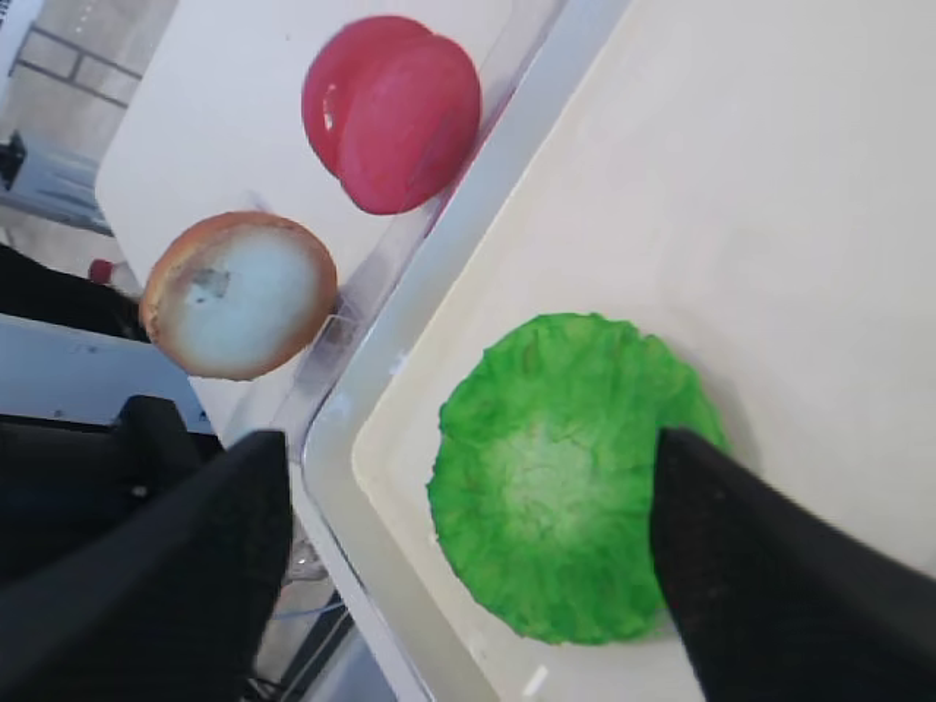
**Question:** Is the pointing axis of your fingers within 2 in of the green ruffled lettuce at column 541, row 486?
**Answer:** no

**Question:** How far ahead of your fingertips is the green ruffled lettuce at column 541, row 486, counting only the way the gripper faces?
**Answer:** roughly 128 mm

